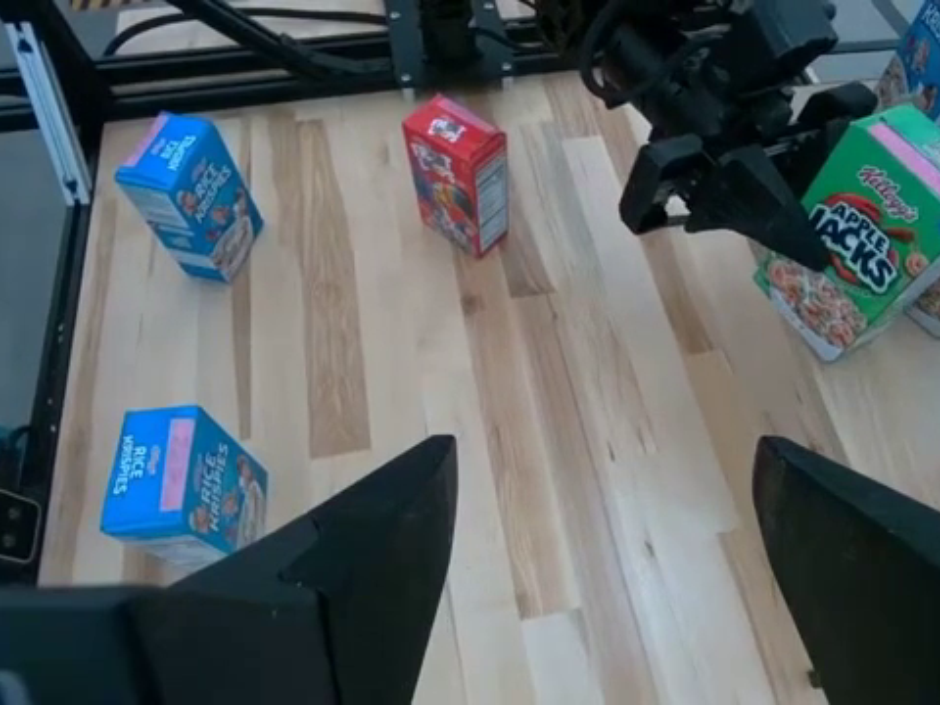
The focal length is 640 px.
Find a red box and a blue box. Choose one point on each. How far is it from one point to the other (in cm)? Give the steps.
Red box: pixel (457, 145), depth: about 48.7 cm
Blue box: pixel (187, 488), depth: about 35.6 cm
Difference in the image plane: about 27.2 cm
Depth difference = 48.7 - 35.6 = 13.1 cm
Distance = sqrt(difference in the image plane^2 + depth difference^2) = sqrt(27.2^2 + 13.1^2) = 30.2 cm
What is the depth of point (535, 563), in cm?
46.0
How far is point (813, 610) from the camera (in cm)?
8.7
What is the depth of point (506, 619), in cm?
44.1
